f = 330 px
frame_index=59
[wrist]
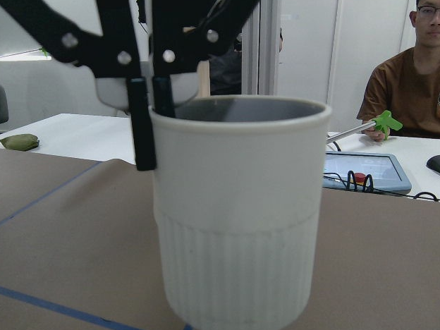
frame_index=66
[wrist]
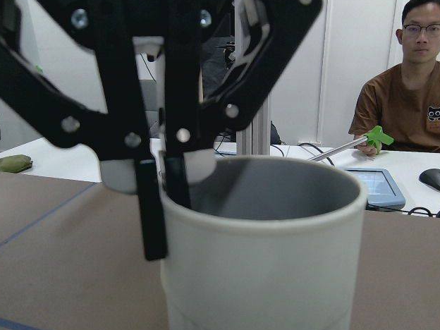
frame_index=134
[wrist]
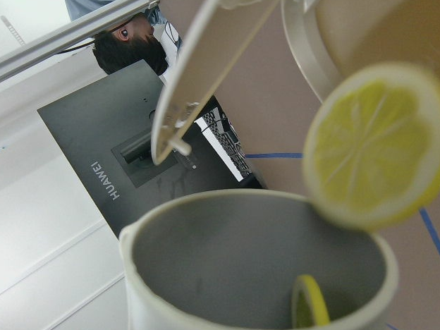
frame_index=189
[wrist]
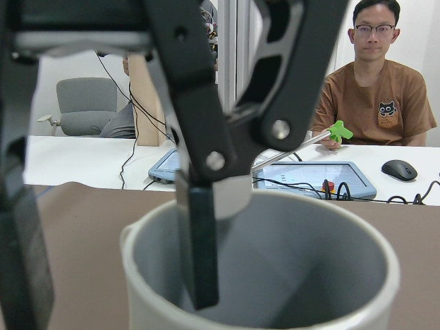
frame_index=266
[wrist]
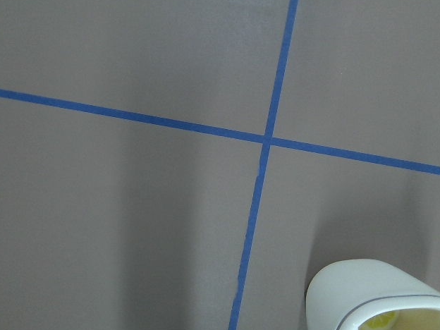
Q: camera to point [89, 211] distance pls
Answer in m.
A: Around 0.417m
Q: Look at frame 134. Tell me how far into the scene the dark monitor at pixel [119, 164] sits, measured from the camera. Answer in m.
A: Around 0.803m
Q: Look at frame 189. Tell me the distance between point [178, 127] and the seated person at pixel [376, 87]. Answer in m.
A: Around 1.550m
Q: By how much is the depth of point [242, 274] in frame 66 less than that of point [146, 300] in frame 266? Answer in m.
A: 0.319m
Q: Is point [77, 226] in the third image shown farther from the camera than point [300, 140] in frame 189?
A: Yes
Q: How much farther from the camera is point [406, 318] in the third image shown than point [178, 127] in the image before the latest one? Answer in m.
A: 0.467m
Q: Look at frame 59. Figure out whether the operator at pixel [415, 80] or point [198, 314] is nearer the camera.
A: Point [198, 314]
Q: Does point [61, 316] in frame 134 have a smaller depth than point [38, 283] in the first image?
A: No
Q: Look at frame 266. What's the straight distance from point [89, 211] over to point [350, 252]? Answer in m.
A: Around 0.336m
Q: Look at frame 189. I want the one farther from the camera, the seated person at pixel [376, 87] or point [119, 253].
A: The seated person at pixel [376, 87]
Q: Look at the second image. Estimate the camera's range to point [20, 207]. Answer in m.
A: Around 0.698m
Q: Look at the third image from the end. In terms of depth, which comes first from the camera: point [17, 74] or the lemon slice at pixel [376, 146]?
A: The lemon slice at pixel [376, 146]
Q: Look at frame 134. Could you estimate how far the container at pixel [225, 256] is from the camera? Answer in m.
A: Around 0.147m
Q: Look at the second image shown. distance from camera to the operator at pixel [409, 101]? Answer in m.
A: Around 1.393m
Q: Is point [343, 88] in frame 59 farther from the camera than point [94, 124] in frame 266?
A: Yes
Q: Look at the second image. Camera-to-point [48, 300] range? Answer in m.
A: Around 0.442m
